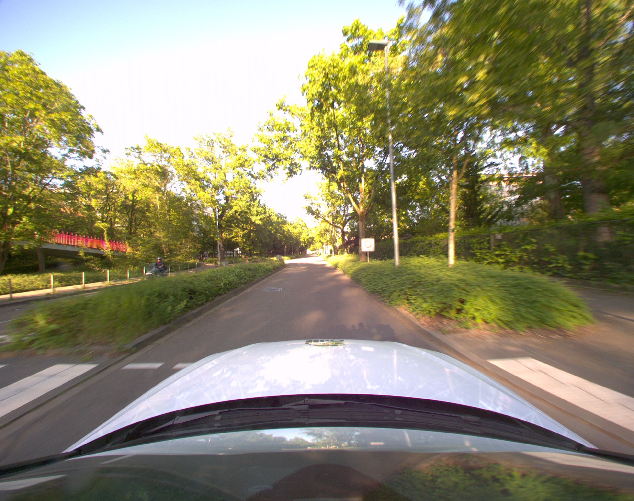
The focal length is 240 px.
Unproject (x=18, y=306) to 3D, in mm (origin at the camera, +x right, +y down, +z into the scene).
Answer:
(-11870, 2221, 9300)

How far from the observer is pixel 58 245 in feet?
56.3

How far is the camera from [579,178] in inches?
313

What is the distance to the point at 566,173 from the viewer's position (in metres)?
8.15

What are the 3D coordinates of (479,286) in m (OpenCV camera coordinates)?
(3.02, 0.71, 4.52)

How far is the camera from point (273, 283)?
12034mm

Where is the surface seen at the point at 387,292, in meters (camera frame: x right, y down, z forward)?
(1.80, 1.17, 6.42)

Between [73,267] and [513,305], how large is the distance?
34098 millimetres

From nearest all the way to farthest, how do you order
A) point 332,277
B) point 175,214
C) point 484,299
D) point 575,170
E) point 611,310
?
point 484,299, point 611,310, point 575,170, point 332,277, point 175,214

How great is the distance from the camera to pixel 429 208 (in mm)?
24572

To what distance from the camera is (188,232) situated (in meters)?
30.2

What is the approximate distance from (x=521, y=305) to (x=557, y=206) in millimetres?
21292

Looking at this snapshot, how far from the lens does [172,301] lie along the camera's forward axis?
5290 millimetres

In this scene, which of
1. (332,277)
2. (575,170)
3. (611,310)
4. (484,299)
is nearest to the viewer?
(484,299)

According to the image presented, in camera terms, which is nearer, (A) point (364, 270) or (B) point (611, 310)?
(B) point (611, 310)

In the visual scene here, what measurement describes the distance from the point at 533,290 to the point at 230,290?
8.46 metres

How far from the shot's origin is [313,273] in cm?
1769

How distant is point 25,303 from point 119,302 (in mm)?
10377

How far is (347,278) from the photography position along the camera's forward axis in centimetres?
1374

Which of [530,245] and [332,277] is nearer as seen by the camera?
[530,245]

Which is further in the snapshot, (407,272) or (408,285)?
(407,272)

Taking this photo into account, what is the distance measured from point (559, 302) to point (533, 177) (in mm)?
6795

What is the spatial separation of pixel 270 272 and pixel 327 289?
769cm
